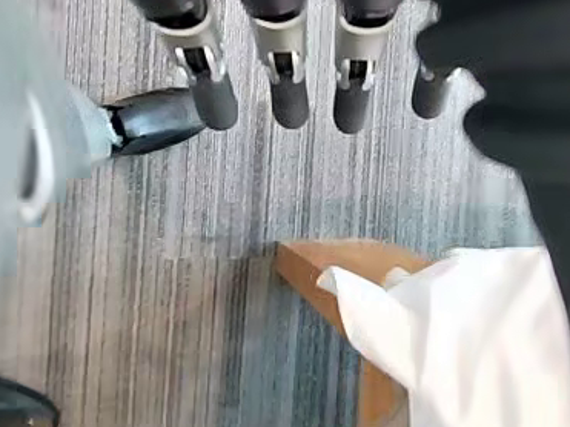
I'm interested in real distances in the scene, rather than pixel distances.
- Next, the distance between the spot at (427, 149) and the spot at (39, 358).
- 557 mm.
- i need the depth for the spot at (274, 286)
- 629 mm.
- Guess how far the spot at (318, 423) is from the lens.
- 656 mm.
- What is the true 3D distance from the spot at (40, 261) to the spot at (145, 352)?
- 163 mm.
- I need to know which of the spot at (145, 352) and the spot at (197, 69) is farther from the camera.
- The spot at (145, 352).
